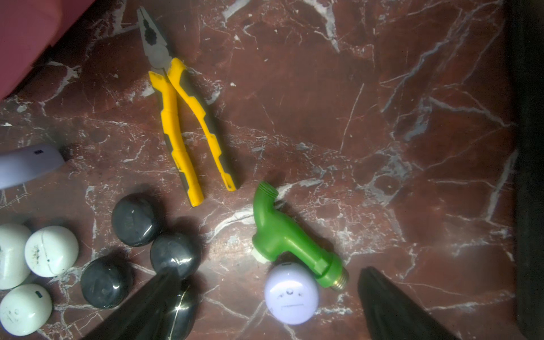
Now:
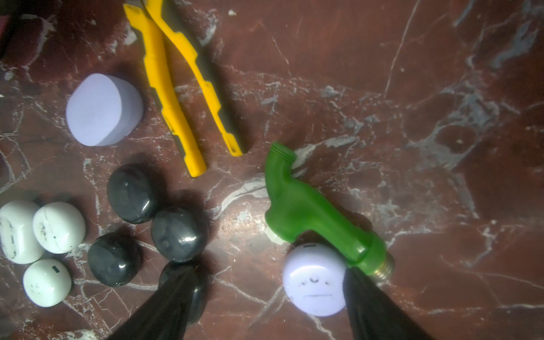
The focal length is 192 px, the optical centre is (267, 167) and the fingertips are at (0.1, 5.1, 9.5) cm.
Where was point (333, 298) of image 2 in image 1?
[305, 307]
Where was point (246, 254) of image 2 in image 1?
[233, 273]
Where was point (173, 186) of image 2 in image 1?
[172, 213]
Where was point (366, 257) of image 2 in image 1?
[328, 272]
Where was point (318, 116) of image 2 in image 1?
[294, 163]
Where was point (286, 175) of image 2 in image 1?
[270, 207]
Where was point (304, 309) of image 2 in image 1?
[281, 320]
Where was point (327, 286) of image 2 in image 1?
[300, 297]
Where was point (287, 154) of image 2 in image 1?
[271, 191]
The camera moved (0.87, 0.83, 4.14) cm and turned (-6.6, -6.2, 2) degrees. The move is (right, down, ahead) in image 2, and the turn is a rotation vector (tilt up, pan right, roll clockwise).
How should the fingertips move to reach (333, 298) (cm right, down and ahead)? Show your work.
In image 1: (305, 307)
Lens distortion: small
Corrected for the turn = (305, 307) rotated by (6.6, 6.2, -2) degrees = (328, 277)
Disparity in y = 277 - 298 = -21 px
Pixels from centre = 277 - 167 = 110 px
Depth = (focal length · move down - pixels from centre · move ahead) / disparity = (192 · 0.83 - 110 · 4.14) / (-21) = (159.36 - 455.4) / (-21) = -296.04 / (-21) = 14.1 cm
Right of the camera ≈ 4.9 cm
Down from the camera ≈ 9.1 cm
From the fingertips = (right, down, depth) - fingertips = (4.9, 9.1, 14.1) - (0.1, 5.1, 9.5) = (4.8, 4.0, 4.6) cm
Would the fingertips close on that exact spot? no
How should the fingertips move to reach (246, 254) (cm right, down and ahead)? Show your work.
In image 1: (233, 273)
Lens distortion: small
Corrected for the turn = (233, 273) rotated by (6.6, 6.2, -2) degrees = (258, 245)
Disparity in x = 258 - 246 = 12 px
Pixels from centre = 258 - 267 = -9 px
Depth = (focal length · move right - pixels from centre · move ahead) / disparity = (192 · 0.87 - (-9) · 4.14) / 12 = (167.04 - (-37.26)) / 12 = 204.3 / 12 = 17.0 cm
Right of the camera ≈ -1.8 cm
Down from the camera ≈ 7.2 cm
From the fingertips = (right, down, depth) - fingertips = (-1.8, 7.2, 17.0) - (0.1, 5.1, 9.5) = (-1.9, 2.1, 7.5) cm
Would the fingertips close on that exact spot? no
